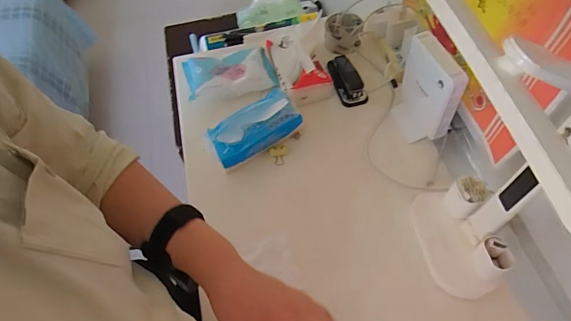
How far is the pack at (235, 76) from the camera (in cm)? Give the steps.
Endpoints: (186, 82), (273, 66)
Actual size ≈ 17.8 cm
Size in the image = sqrt((273 - 186)^2 + (82 - 66)^2) = 88 px
Focal length ≈ 390 px
Distance = focal length * actual size / size in the image = 390 * 17.8 / 88 = 78.9 cm
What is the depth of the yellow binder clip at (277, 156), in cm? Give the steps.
Endpoints: (277, 145), (277, 166)
Actual size ≈ 3.8 cm
Size in the image = 166 - 145 = 21 px
Distance = focal length * actual size / size in the image = 390 * 3.8 / 21 = 70.6 cm
